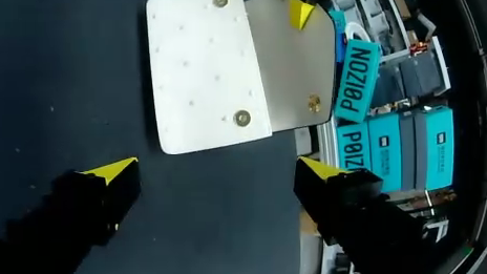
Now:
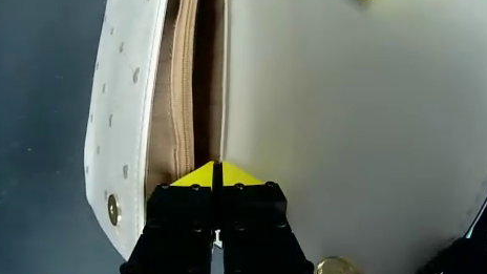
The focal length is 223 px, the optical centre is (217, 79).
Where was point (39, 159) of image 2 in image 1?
[113, 128]
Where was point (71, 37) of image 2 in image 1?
[123, 40]
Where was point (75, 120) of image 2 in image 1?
[135, 96]
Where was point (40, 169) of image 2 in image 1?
[114, 136]
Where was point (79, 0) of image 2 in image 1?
[121, 14]
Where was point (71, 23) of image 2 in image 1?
[120, 30]
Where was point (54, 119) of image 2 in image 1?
[120, 97]
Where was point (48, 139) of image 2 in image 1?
[118, 112]
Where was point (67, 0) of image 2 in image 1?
[113, 14]
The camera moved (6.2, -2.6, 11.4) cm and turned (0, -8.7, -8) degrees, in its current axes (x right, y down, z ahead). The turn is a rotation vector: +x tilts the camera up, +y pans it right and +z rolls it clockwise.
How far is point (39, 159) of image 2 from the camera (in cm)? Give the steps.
Same point in image 1: (113, 128)
Lens distortion: too large to triangulate
Depth by eye: about 13.6 cm
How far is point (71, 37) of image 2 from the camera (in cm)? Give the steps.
Same point in image 1: (123, 40)
Lens distortion: too large to triangulate
Depth by eye: about 17.2 cm
